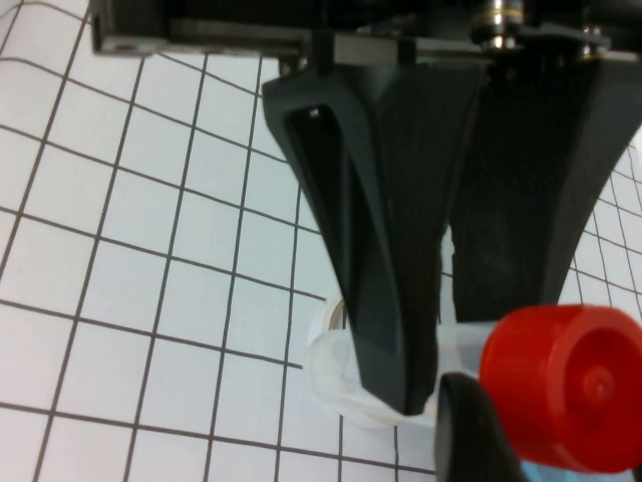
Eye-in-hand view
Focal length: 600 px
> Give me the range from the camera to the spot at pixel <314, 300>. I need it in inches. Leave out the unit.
15.8
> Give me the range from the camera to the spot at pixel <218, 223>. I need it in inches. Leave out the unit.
15.2
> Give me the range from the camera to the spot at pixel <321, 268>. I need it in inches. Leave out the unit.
16.2
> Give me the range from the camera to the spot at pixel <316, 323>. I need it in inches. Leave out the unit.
15.5
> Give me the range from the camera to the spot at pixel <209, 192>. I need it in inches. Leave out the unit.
15.4
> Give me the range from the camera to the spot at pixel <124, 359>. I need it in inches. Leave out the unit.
12.9
